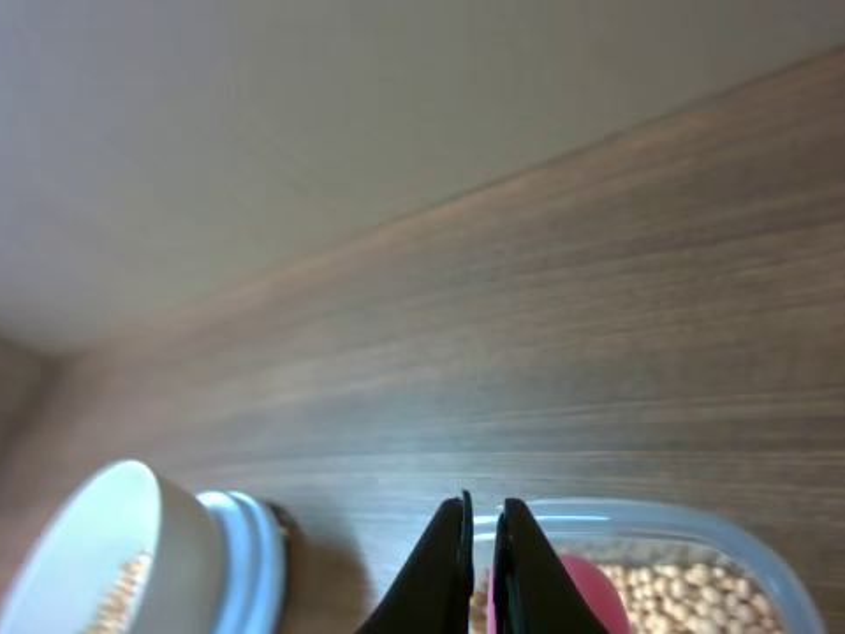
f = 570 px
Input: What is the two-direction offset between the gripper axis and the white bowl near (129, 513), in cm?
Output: The gripper should go 26.2 cm to the left and 23.1 cm down.
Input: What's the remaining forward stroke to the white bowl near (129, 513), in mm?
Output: 242 mm ahead.
